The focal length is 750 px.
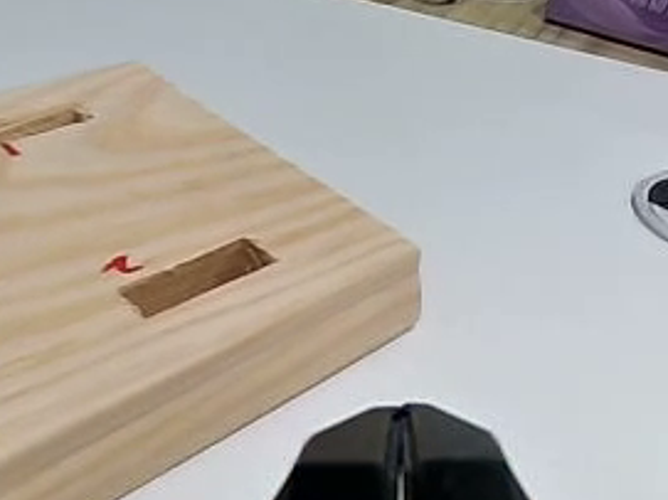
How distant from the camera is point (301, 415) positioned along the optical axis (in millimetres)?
178

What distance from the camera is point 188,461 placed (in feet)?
0.542

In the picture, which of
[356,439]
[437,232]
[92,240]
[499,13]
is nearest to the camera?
[356,439]

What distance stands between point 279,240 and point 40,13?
0.226m

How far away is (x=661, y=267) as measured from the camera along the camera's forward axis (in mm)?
234

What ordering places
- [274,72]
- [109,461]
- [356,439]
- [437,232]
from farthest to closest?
[274,72] → [437,232] → [109,461] → [356,439]

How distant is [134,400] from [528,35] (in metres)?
0.333

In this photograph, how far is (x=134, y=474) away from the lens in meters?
0.157

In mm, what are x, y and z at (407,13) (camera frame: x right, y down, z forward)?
(38, -116, 398)

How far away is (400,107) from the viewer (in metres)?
0.314

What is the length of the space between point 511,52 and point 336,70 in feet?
0.291

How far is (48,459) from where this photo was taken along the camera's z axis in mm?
141

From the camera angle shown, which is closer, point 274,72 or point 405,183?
point 405,183

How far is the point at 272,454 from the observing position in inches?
6.60

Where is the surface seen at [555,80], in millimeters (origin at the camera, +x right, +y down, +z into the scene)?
(100, -75, 345)

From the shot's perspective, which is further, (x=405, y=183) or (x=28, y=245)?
(x=405, y=183)

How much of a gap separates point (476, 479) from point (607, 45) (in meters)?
0.384

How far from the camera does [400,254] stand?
7.53 inches

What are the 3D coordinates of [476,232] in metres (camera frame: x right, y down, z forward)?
(0.047, -0.005, 0.245)

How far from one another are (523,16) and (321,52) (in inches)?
5.88

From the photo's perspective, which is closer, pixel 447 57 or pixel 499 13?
pixel 447 57

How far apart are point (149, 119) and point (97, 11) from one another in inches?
6.04

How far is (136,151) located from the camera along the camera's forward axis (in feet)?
0.737
